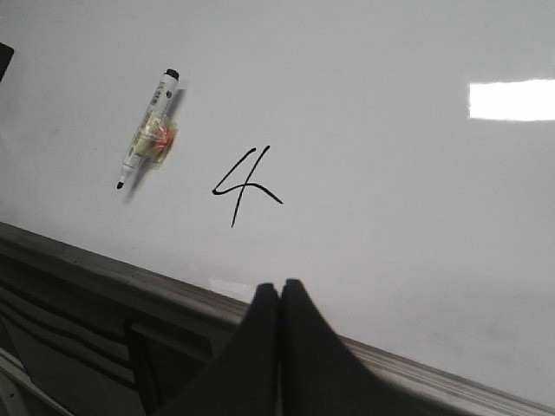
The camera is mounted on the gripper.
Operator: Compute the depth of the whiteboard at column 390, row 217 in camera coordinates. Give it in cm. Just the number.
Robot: 30.0
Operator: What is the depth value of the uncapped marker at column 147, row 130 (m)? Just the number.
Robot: 0.432
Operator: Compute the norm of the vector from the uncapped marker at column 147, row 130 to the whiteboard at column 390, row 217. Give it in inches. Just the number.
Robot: 10.4
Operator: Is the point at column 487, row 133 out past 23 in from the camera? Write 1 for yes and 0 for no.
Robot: 0
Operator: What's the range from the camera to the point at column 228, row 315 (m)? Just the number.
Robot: 0.338
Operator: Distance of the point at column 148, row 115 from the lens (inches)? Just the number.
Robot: 17.1
